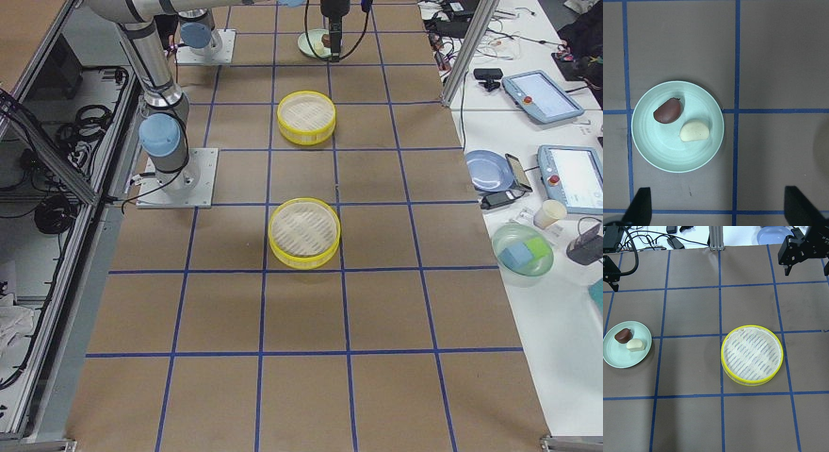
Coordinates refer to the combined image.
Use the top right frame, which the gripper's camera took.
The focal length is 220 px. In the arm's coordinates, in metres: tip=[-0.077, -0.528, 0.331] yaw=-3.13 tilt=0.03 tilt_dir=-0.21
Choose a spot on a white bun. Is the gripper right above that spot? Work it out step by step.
White bun: pixel (694, 131)
Going straight down, the gripper lands at: (709, 125)
Offset right in the image ≈ -0.032 m
Offset up in the image ≈ -0.009 m
Image right, in the arm's axes = (cos(yaw), sin(yaw)) = (cos(-3.13), sin(-3.13)) = (-1.000, -0.012)
Image up, in the arm's axes = (-sin(yaw), cos(yaw)) = (0.012, -1.000)
Move = offset right · image right + offset up · image up = -0.032 · (-1.000, -0.012) + (-0.009) · (0.012, -1.000) = (0.032, 0.009) m
Goal = tip + move = (-0.077, -0.528) + (0.032, 0.009) = (-0.045, -0.519) m
Length of the move = √(0.032² + 0.009²) = 0.033 m
Lined up (within 0.02 m)? 0.033 ≥ 0.02, so no
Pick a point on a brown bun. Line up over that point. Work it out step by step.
Brown bun: pixel (668, 111)
Going straight down, the gripper lands at: (709, 125)
Offset right in the image ≈ -0.085 m
Offset up in the image ≈ 0.033 m
Image right, in the arm's axes = (cos(yaw), sin(yaw)) = (cos(-3.13), sin(-3.13)) = (-1.000, -0.012)
Image up, in the arm's axes = (-sin(yaw), cos(yaw)) = (0.012, -1.000)
Move = offset right · image right + offset up · image up = -0.085 · (-1.000, -0.012) + 0.033 · (0.012, -1.000) = (0.085, -0.032) m
Goal = tip + move = (-0.077, -0.528) + (0.085, -0.032) = (0.008, -0.560) m
Length of the move = √(0.085² + (-0.032)²) = 0.091 m
Lined up before moving (within 0.02 m)? 0.091 ≥ 0.02, so no
